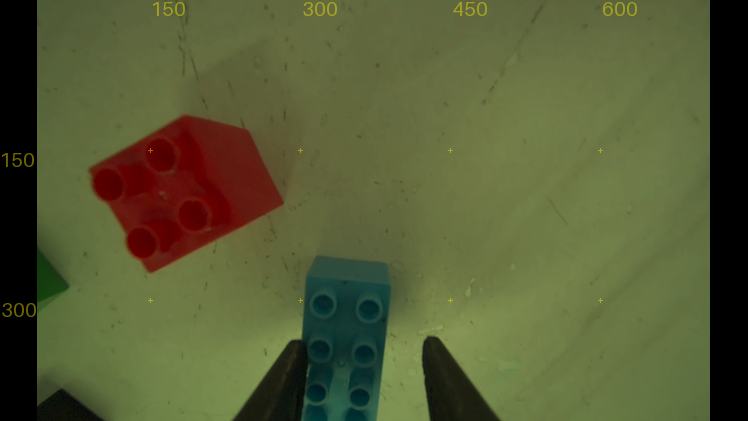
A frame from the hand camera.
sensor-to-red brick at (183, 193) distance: 7 centimetres
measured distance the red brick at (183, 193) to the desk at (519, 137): 12 centimetres
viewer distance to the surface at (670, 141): 11 centimetres
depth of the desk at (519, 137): 11 centimetres
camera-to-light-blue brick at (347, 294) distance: 10 centimetres
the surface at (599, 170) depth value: 11 centimetres
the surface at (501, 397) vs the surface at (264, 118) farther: The surface at (501, 397)
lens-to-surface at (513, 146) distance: 11 centimetres
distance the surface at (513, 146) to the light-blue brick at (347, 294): 9 centimetres
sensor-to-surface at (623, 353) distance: 13 centimetres
